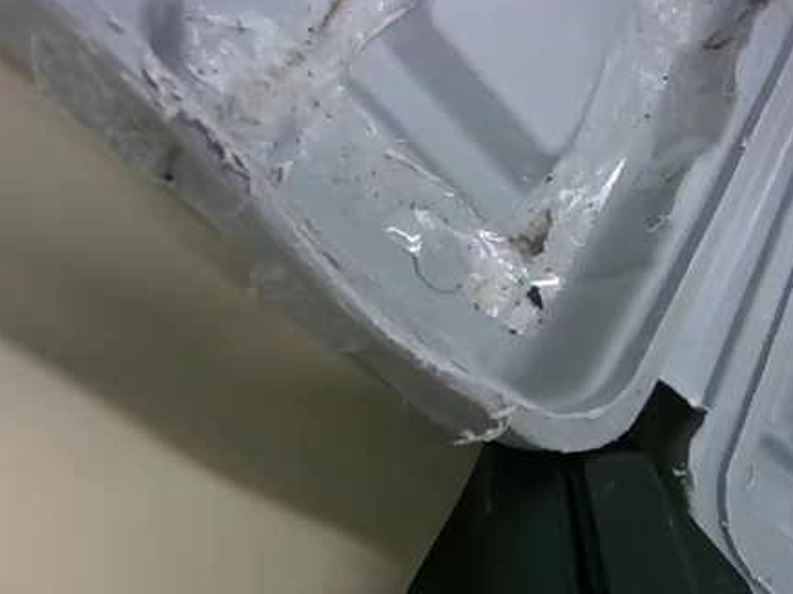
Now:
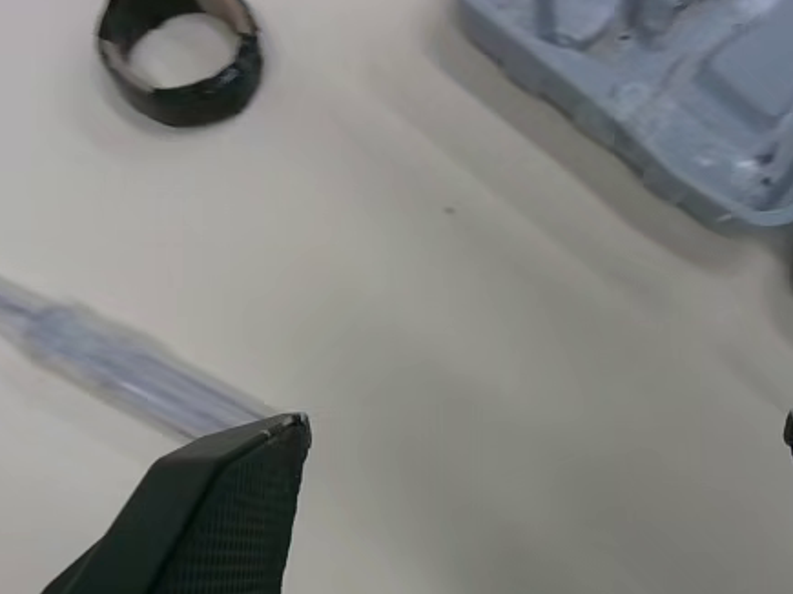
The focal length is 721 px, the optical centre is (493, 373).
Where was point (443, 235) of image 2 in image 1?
out of view
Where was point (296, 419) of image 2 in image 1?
on the gripper
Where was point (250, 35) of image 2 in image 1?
out of view
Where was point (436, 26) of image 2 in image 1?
out of view
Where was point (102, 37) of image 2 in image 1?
out of view
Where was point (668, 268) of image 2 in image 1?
out of view
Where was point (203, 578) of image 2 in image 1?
on the gripper
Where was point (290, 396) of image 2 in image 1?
out of view
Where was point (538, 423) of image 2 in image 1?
out of view
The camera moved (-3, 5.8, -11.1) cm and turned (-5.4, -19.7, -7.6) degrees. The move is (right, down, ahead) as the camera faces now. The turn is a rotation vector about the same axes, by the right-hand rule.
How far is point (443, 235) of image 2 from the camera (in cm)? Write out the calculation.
Same point in image 1: out of view, so can't triangulate
Depth ~ 19.8 cm
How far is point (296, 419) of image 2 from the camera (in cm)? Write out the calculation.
Same point in image 1: it moves with the camera, so can't triangulate
Depth ~ 10.1 cm
